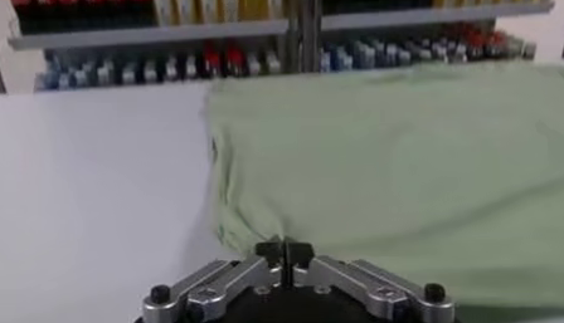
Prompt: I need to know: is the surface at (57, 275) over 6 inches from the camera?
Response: yes

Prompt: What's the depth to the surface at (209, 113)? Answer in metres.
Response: 0.499 metres

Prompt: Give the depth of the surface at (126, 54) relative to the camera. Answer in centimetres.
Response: 152.6 centimetres

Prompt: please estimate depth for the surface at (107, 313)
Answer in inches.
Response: 9.6 inches

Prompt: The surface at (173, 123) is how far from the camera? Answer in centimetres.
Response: 47.7 centimetres

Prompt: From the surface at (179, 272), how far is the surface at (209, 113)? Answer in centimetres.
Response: 26.1 centimetres

